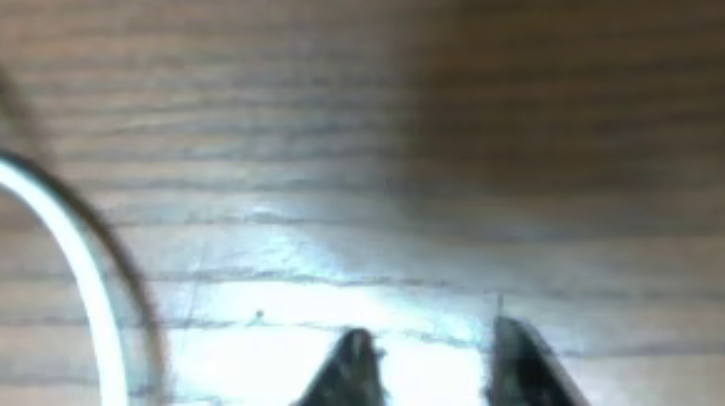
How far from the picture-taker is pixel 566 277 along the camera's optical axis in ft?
0.431

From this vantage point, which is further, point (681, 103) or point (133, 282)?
point (133, 282)

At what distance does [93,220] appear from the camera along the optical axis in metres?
0.143

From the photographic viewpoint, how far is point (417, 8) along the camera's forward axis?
12.7cm

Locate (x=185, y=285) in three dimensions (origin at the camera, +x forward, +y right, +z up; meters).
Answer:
(0.142, -0.030, -0.014)

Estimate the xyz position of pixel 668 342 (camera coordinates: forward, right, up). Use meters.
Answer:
(0.131, 0.050, -0.023)

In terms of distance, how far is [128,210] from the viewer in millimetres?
141

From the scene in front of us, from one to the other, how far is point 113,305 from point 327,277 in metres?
0.038

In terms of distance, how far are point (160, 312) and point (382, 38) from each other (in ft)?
0.199

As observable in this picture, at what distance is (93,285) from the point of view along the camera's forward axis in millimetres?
145

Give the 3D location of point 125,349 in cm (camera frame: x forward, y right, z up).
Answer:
(14.7, -4.1, -2.5)

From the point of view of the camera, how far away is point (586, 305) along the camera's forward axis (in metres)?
0.132

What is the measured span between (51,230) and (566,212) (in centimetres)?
8.8

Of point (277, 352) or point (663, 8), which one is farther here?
point (277, 352)

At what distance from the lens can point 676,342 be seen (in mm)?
131

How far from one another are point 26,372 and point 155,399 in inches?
0.95

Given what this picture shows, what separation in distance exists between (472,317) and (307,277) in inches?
1.11

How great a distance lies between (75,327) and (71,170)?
1.09 inches

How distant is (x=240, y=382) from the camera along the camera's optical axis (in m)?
0.144

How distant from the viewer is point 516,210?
0.428 ft
